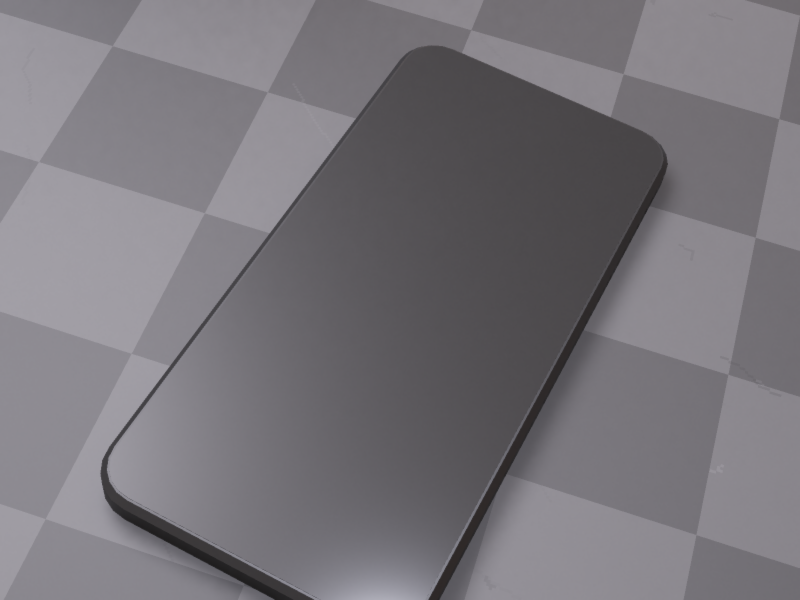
The camera sees the phone seen at column 389, row 339 at a depth of 32 centimetres.
The photo places the spot at column 413, row 319 at a depth of 32 centimetres.
Along the camera's viewing axis, the spot at column 393, row 561 is 28 centimetres out.
In the real scene, the spot at column 634, row 282 and the spot at column 413, row 319 are separated by 6 centimetres, point to point.
